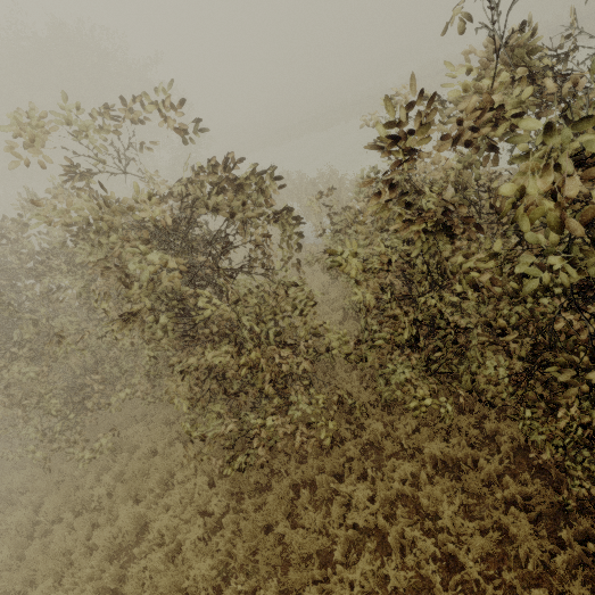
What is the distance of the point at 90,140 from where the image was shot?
4.70 meters

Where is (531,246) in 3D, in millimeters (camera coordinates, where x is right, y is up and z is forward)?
(2129, 467, 3281)

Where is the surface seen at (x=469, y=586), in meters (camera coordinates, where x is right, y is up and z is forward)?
(2.47, -4.15, 5.22)

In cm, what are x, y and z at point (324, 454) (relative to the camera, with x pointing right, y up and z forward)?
(58, -330, 768)

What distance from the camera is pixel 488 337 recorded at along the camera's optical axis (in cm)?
325

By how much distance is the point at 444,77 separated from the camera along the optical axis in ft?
105

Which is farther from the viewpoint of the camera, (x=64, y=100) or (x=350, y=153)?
(x=350, y=153)

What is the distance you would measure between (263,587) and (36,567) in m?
5.31

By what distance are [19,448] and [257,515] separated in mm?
8285

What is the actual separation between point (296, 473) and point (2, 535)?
786cm

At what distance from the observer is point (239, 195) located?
5.41m

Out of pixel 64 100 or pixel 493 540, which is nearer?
pixel 64 100

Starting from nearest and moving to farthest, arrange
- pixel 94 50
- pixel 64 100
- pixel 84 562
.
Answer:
pixel 64 100
pixel 84 562
pixel 94 50

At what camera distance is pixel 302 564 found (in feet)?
18.9

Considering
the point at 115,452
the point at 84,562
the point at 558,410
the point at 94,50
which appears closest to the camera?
the point at 558,410

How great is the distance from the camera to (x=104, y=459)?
33.0 feet

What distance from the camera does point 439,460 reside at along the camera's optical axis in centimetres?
660

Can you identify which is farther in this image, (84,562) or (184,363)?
(84,562)

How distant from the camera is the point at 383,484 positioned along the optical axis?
6512 mm

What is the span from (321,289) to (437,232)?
9.39m
